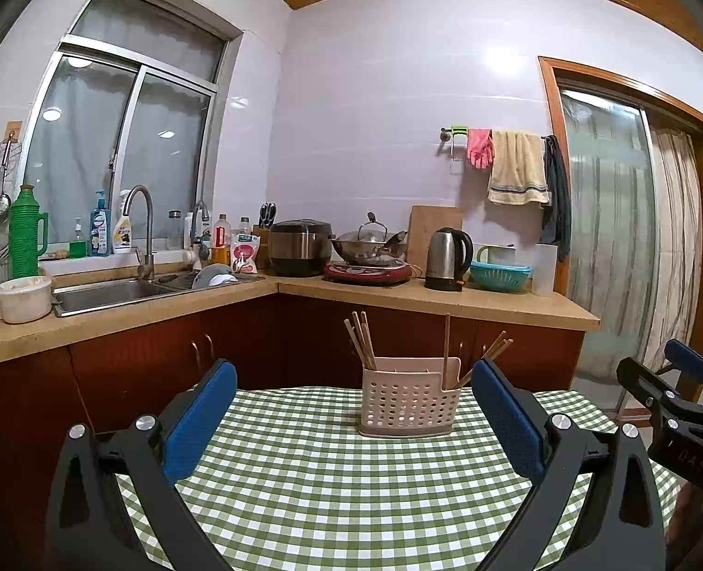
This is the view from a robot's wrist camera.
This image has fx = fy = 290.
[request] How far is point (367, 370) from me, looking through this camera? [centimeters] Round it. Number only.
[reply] 47
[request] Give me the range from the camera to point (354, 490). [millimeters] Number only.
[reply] 349
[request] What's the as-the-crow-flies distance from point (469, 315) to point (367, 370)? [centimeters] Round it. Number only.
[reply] 46
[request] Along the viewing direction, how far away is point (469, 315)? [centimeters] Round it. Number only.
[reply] 79
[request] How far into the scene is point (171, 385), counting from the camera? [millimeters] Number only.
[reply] 638
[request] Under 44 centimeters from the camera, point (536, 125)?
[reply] No
